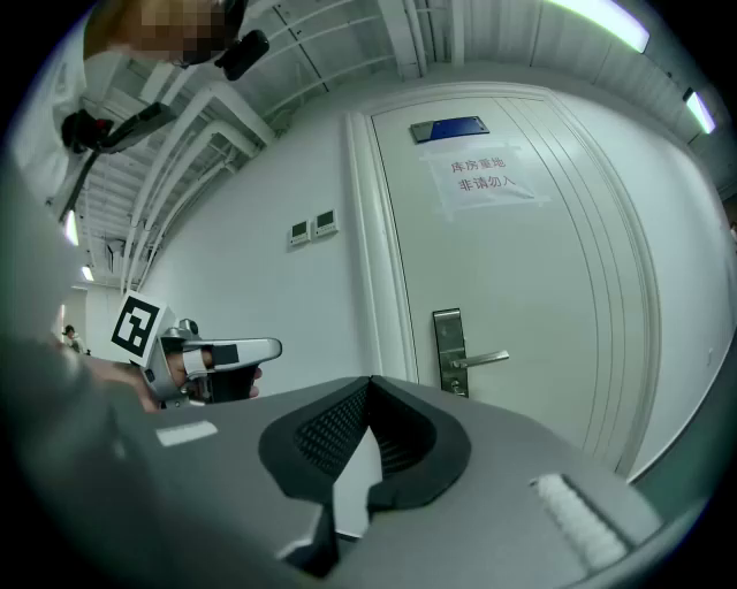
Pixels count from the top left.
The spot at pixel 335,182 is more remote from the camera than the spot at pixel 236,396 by 16.7 inches.
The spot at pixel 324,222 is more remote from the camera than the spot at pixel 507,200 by 6.5 inches.
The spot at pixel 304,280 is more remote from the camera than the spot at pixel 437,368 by 5.8 inches.
